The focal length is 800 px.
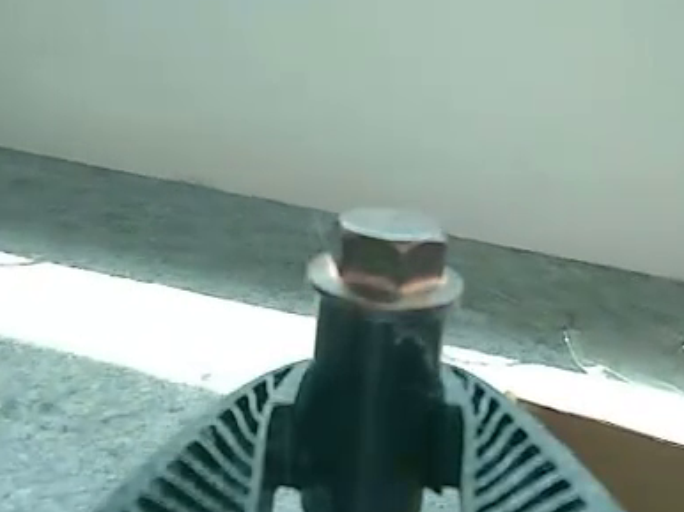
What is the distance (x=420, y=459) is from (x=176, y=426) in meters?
0.23

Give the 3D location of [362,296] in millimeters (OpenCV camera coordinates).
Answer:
(3, 6, 108)

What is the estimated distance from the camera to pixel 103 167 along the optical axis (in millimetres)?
528

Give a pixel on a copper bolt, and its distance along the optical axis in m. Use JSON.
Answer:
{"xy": [388, 259], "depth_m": 0.106}

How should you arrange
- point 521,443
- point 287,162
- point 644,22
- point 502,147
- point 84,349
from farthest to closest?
point 287,162, point 502,147, point 644,22, point 84,349, point 521,443

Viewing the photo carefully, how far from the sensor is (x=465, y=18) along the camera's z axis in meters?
0.43

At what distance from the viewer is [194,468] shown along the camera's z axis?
0.10 m

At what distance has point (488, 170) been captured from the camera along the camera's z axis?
468 mm

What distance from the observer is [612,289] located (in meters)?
0.45

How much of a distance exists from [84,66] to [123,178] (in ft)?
0.23

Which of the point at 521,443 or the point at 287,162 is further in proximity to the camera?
the point at 287,162

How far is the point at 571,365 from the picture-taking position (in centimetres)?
38.2

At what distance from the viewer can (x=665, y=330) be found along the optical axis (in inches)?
16.45

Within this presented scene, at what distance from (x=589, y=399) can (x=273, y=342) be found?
0.15m

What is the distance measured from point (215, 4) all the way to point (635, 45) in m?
0.24

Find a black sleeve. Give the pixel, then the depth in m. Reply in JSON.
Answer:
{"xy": [367, 404], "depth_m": 0.112}

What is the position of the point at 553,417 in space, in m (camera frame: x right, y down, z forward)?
(0.074, 0.057, 0.276)

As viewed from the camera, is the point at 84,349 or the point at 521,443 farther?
the point at 84,349

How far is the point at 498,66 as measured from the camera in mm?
438
